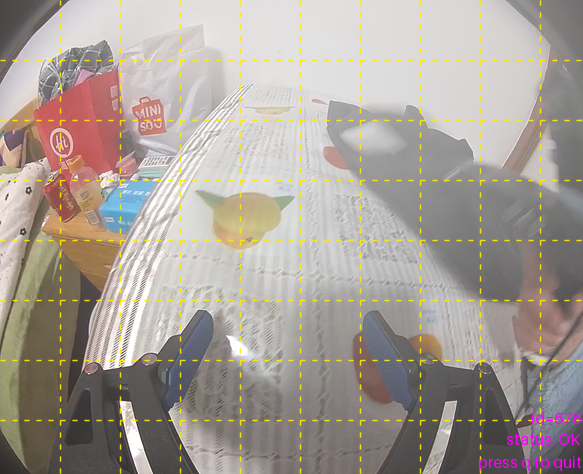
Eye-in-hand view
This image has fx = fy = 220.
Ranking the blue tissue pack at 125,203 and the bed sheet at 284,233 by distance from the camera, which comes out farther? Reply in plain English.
The farther one is the blue tissue pack.

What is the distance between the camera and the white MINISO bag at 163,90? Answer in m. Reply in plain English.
The depth is 0.326 m.

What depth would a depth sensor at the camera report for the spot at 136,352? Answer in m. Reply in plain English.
It's about 0.099 m away.

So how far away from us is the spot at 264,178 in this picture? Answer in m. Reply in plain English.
Roughly 0.209 m from the viewpoint.

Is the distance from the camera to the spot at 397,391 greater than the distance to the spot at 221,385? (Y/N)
N

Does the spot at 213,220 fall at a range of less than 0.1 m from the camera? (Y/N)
N

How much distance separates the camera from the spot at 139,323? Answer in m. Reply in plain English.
Looks like 0.110 m.

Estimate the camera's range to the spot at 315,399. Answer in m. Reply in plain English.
Its depth is about 0.104 m.

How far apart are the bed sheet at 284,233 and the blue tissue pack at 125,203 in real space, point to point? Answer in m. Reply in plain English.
Looks like 0.304 m.

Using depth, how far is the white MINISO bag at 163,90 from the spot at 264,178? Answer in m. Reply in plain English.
About 0.377 m apart.

